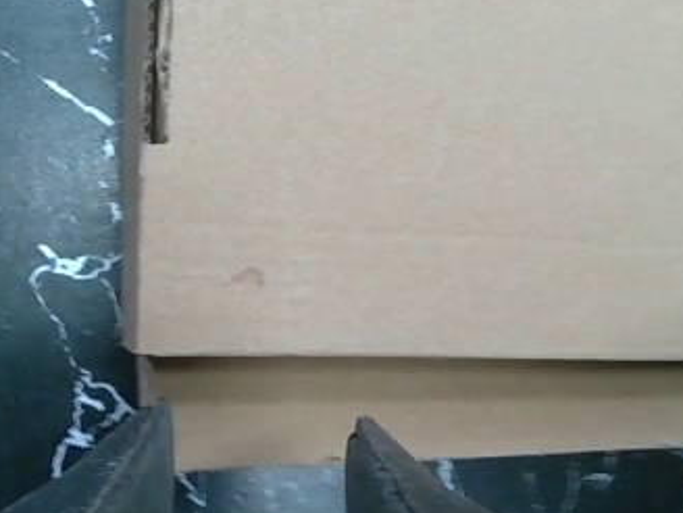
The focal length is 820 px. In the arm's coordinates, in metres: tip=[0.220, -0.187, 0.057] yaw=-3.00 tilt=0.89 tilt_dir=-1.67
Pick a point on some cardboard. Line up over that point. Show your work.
Cardboard: at (552, 92)
Going straight down, the gripper lands at: (222, 414)
Offset right in the image ≈ 0.066 m
Offset up in the image ≈ 0.068 m
Image right, in the arm's axes = (cos(yaw), sin(yaw)) = (cos(-3.00), sin(-3.00)) = (-0.990, -0.141)
Image up, in the arm's axes = (-sin(yaw), cos(yaw)) = (0.141, -0.990)
Move = offset right × image right + offset up × image up = 0.066 × (-0.990, -0.141) + 0.068 × (0.141, -0.990) = (-0.056, -0.077) m
New position = tip + move = (0.220, -0.187) + (-0.056, -0.077) = (0.164, -0.264) m
Length of the move = √((-0.056)² + (-0.077)²) = 0.095 m
Lined up before moving (within 0.02 m)? 0.095 ≥ 0.02, so no
